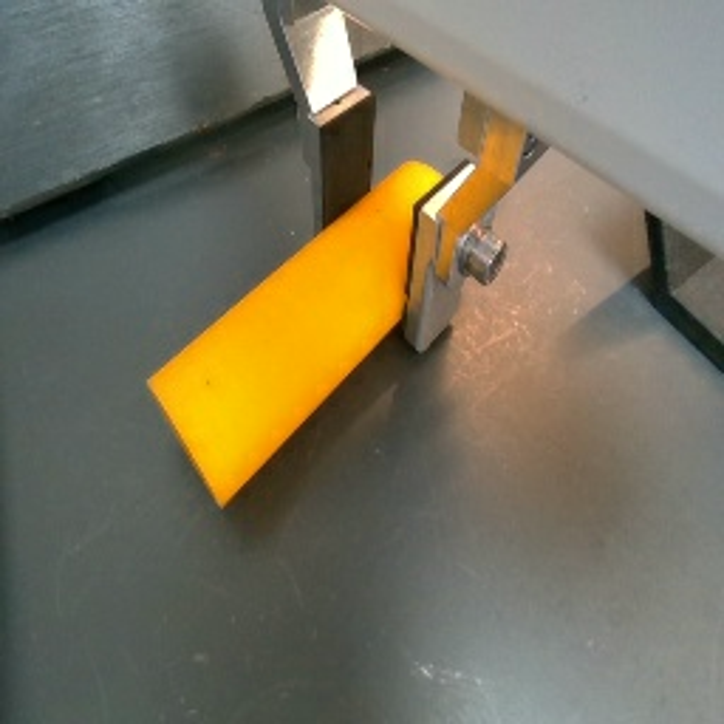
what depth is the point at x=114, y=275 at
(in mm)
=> I'd estimate 160 millimeters.
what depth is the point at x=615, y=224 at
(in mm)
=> I'd estimate 169 millimeters.
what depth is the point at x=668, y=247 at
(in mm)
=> I'd estimate 141 millimeters.
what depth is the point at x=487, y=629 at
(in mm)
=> I'd estimate 105 millimeters.
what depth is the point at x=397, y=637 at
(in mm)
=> I'd estimate 104 millimeters.
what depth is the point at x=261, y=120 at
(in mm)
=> I'd estimate 204 millimeters.
